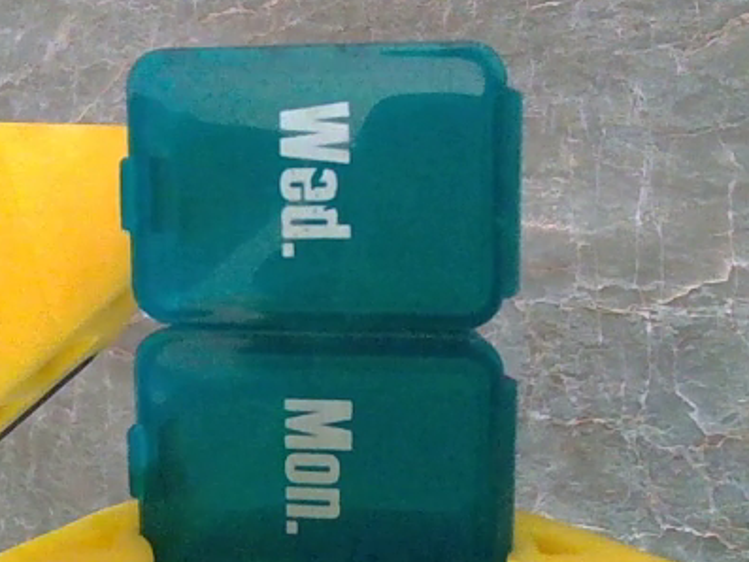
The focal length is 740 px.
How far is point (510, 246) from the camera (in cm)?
7.4
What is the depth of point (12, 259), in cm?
8.9
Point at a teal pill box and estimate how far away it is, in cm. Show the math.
Location: (319, 312)
Endpoints: (123, 187), (517, 187)
Apparent span = 517 − 123 = 394 px
Physical span ≈ 4.0 cm
Distance = focal length × physical span / apparent span = 740 × 4.0 / 394 = 7.5 cm
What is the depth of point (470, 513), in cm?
7.4
